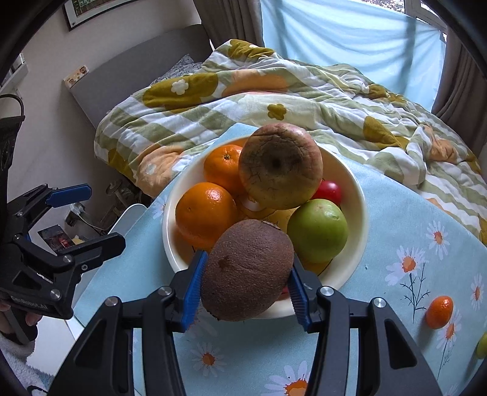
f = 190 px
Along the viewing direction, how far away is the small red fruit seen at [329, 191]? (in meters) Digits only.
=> 0.169
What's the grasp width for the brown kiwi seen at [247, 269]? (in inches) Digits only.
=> 1.8
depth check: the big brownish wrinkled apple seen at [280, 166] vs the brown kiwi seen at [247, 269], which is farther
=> big brownish wrinkled apple
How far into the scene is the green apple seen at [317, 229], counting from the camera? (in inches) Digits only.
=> 5.2
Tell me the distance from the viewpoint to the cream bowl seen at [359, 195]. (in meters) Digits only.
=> 0.156
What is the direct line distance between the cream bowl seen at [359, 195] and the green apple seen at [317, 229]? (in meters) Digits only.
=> 0.068
